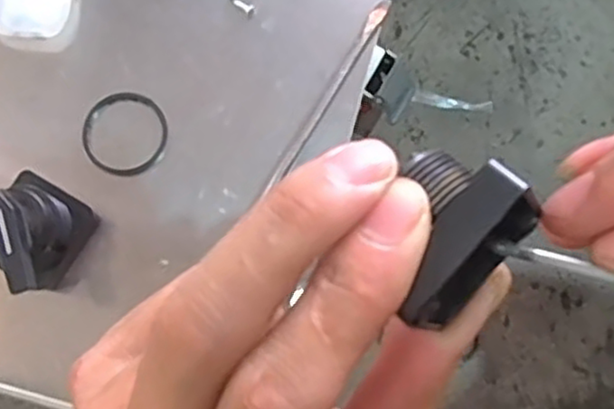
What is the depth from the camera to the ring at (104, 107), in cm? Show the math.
Edges: (81, 134), (169, 134)
Real size parallel to the image plane: about 3.6 cm
Size in pixels = 169 - 81 = 88 px
Focal length: about 690 px
Depth = focal length * real size / size in pixels = 690 * 3.6 / 88 = 28.2 cm
